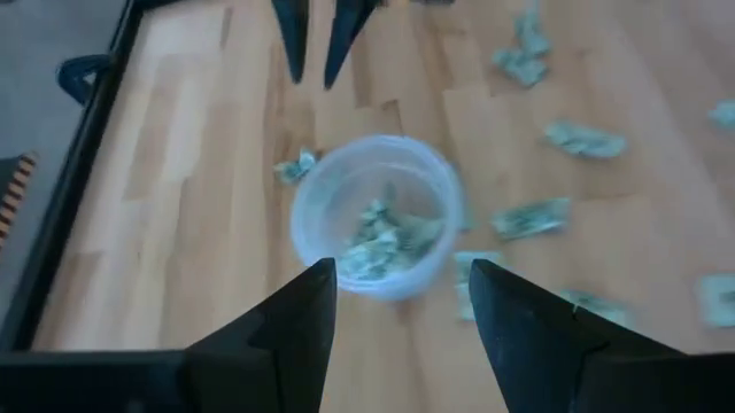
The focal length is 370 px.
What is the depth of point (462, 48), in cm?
38.4
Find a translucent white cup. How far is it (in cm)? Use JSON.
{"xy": [381, 160], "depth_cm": 26.2}
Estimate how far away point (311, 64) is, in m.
0.42
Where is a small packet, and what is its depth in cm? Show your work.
Position in the image: (524, 221)
Opposite edges: (495, 228), (568, 210)
Apparent span = √((568 - 495)² + (228 - 210)²) = 75 px
Real span ≈ 5.7 cm
Depth = focal length · real span / apparent span = 370 · 5.7 / 75 = 28.1 cm
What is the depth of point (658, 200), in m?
0.28
